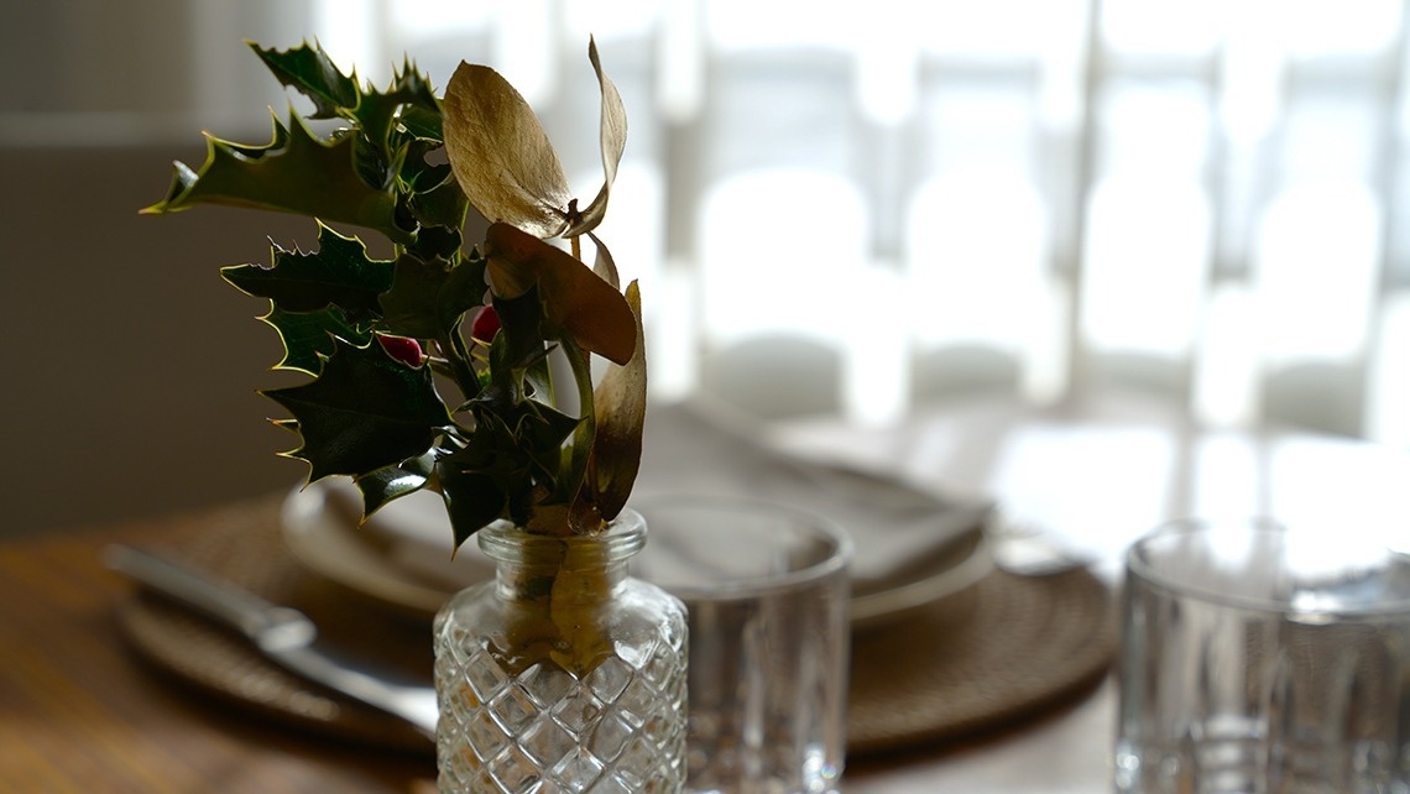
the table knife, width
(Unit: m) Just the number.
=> 0.02
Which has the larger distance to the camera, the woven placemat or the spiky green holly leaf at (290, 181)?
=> woven placemat
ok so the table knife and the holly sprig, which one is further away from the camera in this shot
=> table knife
